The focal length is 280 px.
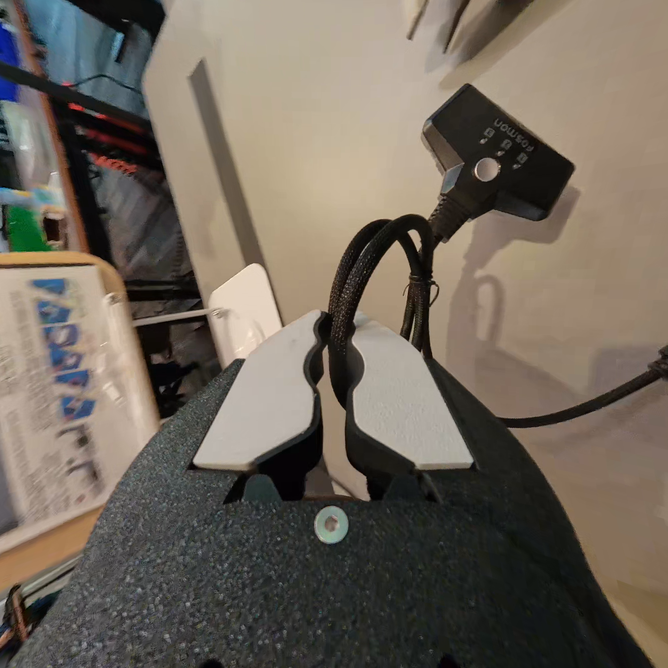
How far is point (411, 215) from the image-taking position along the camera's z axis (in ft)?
0.398

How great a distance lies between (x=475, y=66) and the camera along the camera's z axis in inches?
9.17

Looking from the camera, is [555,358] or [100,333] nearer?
[555,358]

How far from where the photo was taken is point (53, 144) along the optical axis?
131.8 cm

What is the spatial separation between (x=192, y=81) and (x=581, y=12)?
51.9 centimetres

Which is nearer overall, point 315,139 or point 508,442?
point 508,442

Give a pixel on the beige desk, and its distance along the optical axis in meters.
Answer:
[325, 144], 0.329 meters

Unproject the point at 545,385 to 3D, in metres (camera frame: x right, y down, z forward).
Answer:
(0.177, 0.043, 0.235)

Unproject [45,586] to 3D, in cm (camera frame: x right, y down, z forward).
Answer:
(-394.7, 345.1, 383.7)

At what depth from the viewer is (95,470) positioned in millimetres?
318

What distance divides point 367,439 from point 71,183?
82.19 inches

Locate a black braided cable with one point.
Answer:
(345, 289)

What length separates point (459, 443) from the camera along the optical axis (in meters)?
0.067

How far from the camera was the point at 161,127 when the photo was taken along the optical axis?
535 mm

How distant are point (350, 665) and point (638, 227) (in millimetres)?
283

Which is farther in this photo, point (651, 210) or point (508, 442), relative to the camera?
point (651, 210)

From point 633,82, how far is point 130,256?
139.29 inches

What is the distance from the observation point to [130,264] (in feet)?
9.391

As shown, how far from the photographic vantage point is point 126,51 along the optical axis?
7.511 ft
